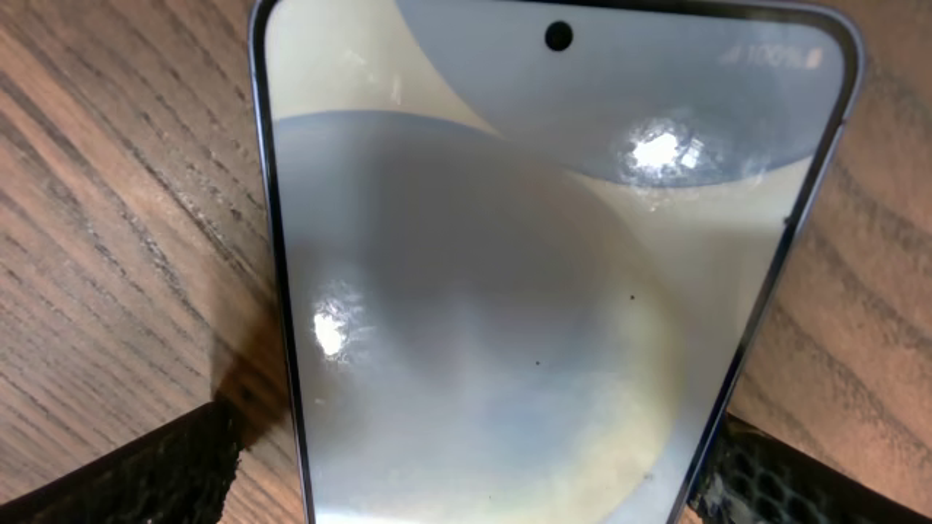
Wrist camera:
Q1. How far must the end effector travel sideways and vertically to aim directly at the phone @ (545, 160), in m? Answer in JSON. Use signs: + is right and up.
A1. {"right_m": 0.013, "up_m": 0.055}

